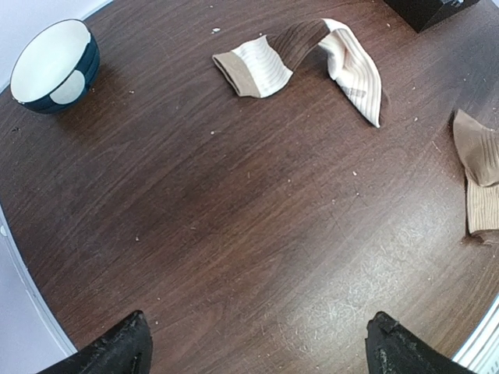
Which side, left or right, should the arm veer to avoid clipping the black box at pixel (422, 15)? Left
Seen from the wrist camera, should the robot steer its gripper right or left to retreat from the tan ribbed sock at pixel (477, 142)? Left
